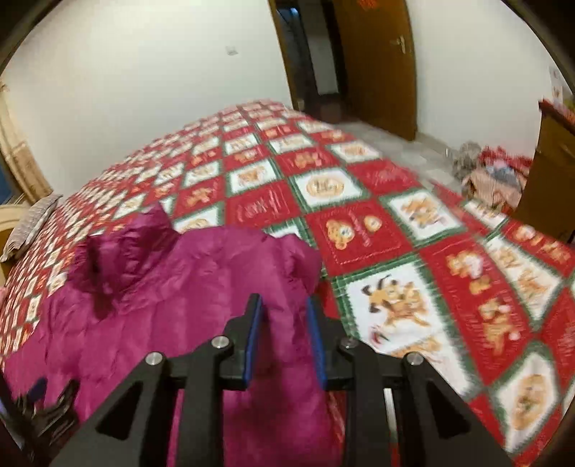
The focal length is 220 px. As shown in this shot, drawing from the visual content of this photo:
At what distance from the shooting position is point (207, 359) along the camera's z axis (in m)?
0.067

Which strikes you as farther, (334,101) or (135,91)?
(334,101)

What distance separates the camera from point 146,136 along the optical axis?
4.989ft

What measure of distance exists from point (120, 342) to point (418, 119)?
88.84 inches

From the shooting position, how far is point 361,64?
1560 mm

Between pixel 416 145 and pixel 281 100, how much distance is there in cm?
132.4

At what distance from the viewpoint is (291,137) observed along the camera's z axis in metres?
0.447

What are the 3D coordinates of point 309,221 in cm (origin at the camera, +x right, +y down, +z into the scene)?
(3.1, -2.8, 24.8)

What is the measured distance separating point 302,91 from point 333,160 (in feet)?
11.535

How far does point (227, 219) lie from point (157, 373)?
240 millimetres

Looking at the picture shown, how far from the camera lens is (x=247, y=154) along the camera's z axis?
0.426 meters

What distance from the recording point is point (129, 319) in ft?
0.593

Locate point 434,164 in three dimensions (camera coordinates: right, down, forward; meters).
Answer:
(1.174, -0.623, 1.314)

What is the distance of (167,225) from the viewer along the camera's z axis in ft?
0.808

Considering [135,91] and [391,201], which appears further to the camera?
[135,91]

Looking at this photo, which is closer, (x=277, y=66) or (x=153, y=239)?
(x=153, y=239)

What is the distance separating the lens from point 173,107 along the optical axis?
1467 mm

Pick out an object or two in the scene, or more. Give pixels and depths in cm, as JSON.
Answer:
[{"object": "patterned bedspread", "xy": [449, 272], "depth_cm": 16.4}]
